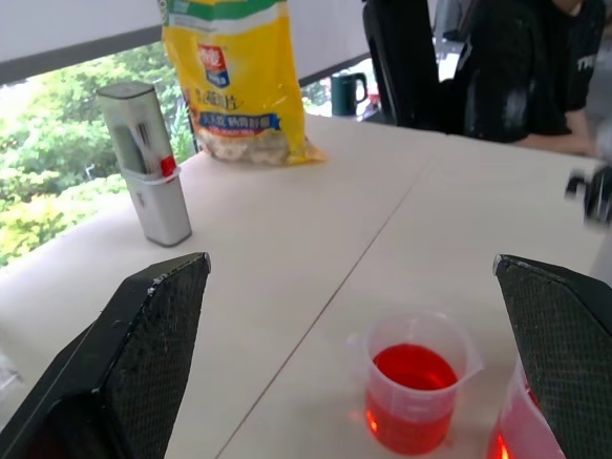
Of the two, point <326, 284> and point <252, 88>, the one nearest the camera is point <326, 284>.
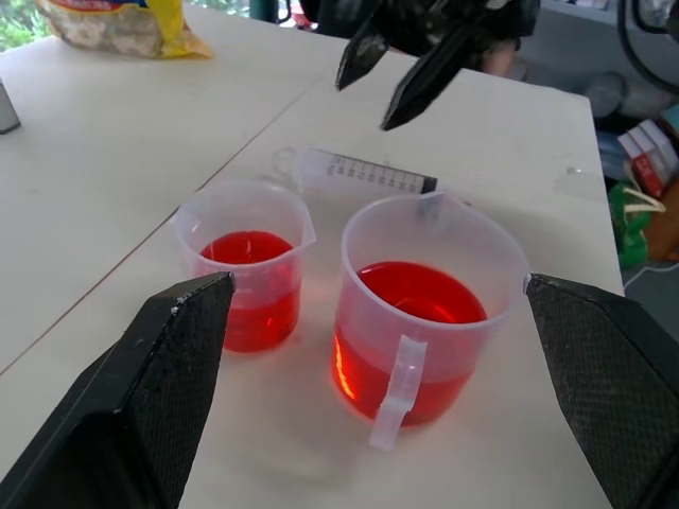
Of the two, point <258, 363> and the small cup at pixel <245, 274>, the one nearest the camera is the small cup at pixel <245, 274>.
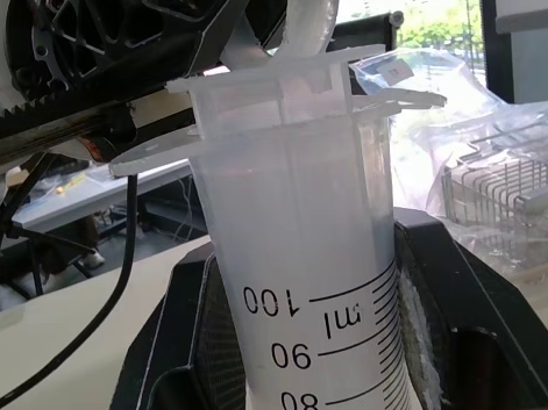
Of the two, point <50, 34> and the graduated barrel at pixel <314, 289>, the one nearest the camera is the graduated barrel at pixel <314, 289>.
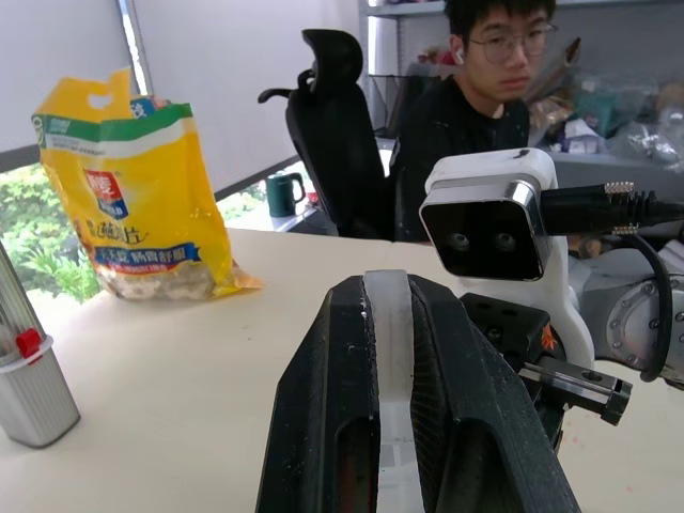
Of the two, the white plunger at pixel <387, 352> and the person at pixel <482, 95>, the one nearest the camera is the white plunger.
